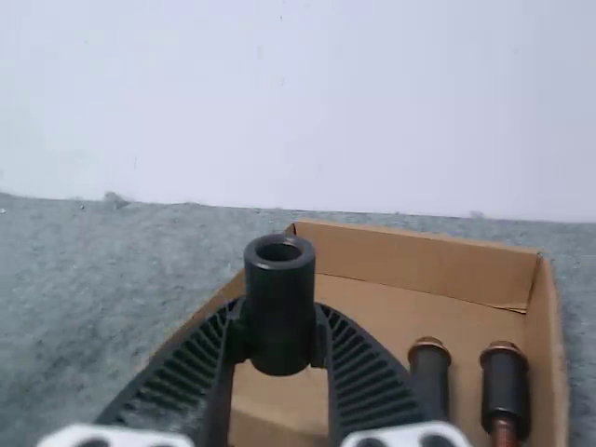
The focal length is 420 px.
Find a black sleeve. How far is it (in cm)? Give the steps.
Pixel: (277, 302)
Opposite edges: (278, 234), (278, 375)
Apparent size = 375 − 234 = 141 px
Real size ≈ 3.8 cm
Distance from the camera = focal length × real size ÷ apparent size = 420 × 3.8 ÷ 141 = 11.3 cm
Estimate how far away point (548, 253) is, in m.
0.304
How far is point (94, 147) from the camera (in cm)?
47.8
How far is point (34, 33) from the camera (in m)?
0.439
